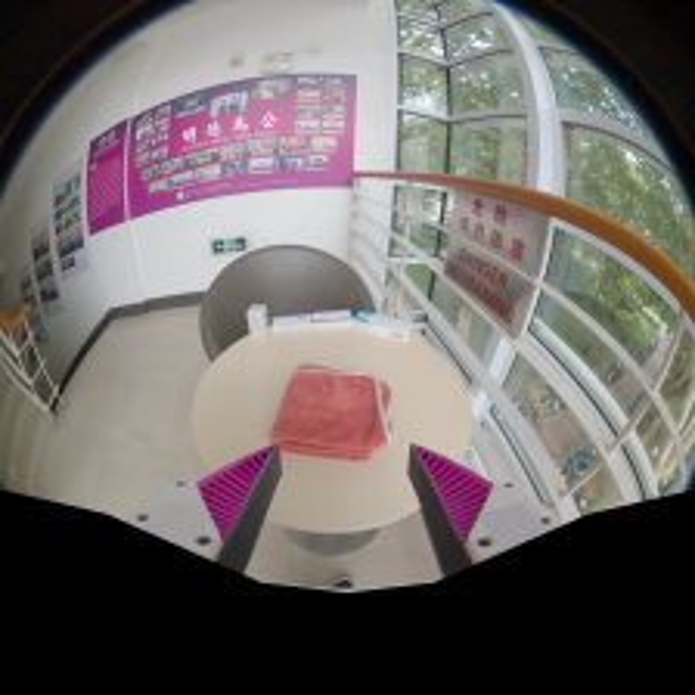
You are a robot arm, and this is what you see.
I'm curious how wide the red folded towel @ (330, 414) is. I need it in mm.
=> 196 mm
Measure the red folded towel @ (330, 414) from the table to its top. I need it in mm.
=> 57 mm
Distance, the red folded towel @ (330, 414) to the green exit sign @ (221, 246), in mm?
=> 2334 mm
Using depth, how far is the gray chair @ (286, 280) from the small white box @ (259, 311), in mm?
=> 673 mm
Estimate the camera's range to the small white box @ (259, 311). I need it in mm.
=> 670 mm
